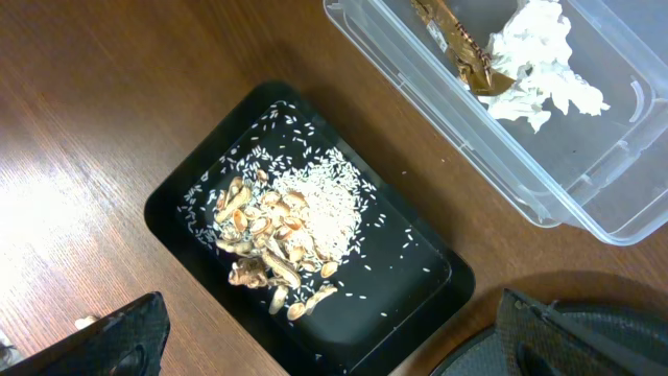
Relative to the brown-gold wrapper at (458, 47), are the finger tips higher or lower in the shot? lower
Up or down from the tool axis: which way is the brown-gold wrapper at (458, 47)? up
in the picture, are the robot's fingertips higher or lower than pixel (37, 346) higher
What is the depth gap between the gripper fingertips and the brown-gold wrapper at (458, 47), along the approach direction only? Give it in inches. approximately 9.9 in
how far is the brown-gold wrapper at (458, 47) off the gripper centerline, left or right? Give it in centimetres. 10.8 cm to the right
